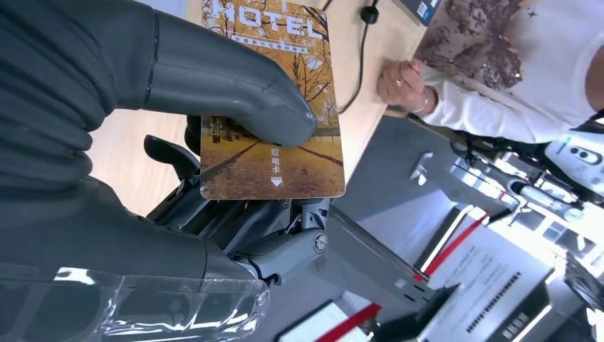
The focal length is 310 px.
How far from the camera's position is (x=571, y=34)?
23.77 inches

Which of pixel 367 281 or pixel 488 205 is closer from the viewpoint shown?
pixel 367 281

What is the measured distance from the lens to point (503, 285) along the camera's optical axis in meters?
5.229

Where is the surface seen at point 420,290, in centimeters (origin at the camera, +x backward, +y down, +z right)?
(-124.3, 47.0, 48.8)

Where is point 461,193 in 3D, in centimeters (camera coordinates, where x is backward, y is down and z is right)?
(-302.7, 18.3, 159.0)

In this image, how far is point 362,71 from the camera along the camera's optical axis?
470mm

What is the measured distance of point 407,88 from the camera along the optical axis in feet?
1.633

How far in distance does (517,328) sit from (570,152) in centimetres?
493.4

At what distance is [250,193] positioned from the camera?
11.1 cm

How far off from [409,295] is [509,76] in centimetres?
87.8

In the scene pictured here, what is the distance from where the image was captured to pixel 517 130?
2.230 ft

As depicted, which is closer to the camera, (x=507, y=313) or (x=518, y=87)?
(x=518, y=87)

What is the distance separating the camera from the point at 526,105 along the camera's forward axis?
0.666 meters

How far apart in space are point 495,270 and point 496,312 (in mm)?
703

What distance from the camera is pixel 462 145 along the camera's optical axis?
2.014m

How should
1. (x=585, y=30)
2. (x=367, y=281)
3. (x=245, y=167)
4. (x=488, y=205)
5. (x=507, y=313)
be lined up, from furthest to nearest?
(x=507, y=313)
(x=488, y=205)
(x=367, y=281)
(x=585, y=30)
(x=245, y=167)

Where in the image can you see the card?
(306, 166)

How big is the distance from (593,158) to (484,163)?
1.636ft
